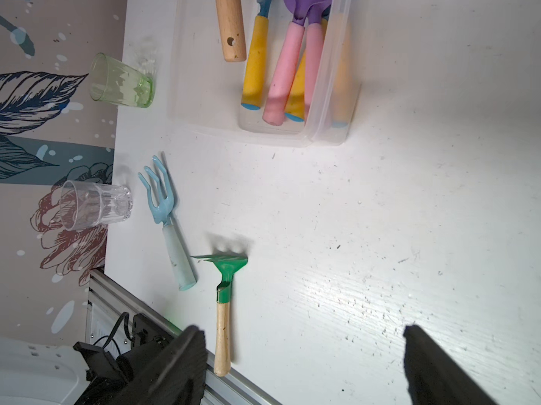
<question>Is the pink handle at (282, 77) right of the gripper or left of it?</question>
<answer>Left</answer>
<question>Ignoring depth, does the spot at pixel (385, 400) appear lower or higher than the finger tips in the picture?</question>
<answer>Lower</answer>
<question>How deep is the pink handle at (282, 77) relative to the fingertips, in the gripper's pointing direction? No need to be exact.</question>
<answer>Approx. 24 centimeters</answer>
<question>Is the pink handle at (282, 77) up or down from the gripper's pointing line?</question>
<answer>Up</answer>
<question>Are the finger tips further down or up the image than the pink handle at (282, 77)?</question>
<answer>Down</answer>
